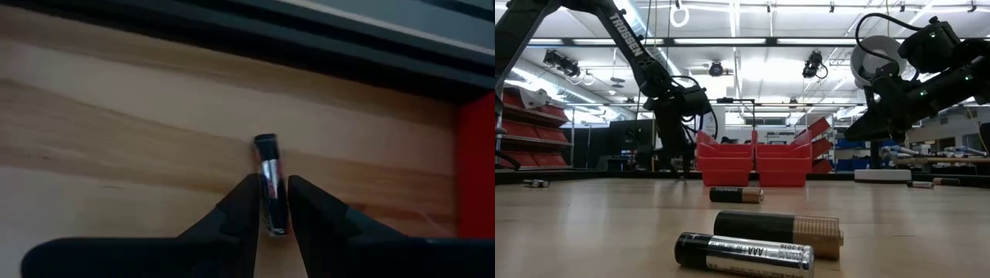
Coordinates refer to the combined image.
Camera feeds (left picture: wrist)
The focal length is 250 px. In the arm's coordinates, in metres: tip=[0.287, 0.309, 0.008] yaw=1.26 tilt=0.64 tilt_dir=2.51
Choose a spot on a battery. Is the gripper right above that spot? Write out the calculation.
Battery: pixel (269, 174)
Spot straight below the gripper: (272, 185)
Offset right in the image ≈ -0.002 m
Offset up in the image ≈ 0.004 m
Image right, in the arm's axes = (cos(yaw), sin(yaw)) = (cos(1.26), sin(1.26)) = (0.306, 0.952)
Image up, in the arm's axes = (-sin(yaw), cos(yaw)) = (-0.952, 0.306)
Move = offset right × image right + offset up × image up = -0.002 × (0.306, 0.952) + 0.004 × (-0.952, 0.306) = (-0.004, -0.001) m
Goal = tip + move = (0.287, 0.309) + (-0.004, -0.001) = (0.283, 0.308) m
Distance to move = √((-0.004)² + (-0.001)²) = 0.004 m
Lined up (within 0.02 m)? 0.004 < 0.02, so yes
